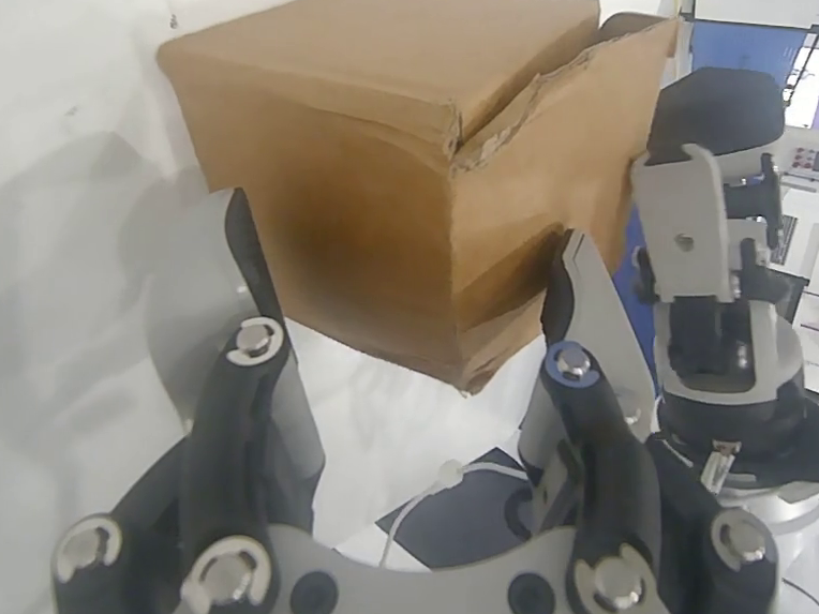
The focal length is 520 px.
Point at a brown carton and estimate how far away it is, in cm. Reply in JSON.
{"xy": [413, 143], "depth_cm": 9.1}
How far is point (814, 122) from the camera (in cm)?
598.6
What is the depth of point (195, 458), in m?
0.073
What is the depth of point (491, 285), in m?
0.117
